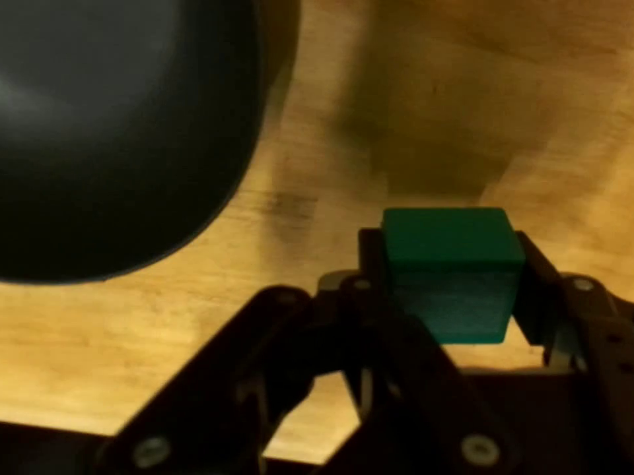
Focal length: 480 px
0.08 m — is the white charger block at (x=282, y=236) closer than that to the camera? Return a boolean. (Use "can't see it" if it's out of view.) can't see it
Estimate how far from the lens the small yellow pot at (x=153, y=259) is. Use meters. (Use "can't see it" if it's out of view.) can't see it
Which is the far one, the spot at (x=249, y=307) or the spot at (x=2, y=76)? the spot at (x=2, y=76)
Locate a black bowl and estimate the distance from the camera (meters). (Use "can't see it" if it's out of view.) (x=86, y=178), 0.200 m
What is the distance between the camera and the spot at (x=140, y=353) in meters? roughly 0.281 m
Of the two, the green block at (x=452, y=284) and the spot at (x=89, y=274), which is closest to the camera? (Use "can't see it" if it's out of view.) the green block at (x=452, y=284)
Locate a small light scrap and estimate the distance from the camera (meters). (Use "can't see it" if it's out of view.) can't see it
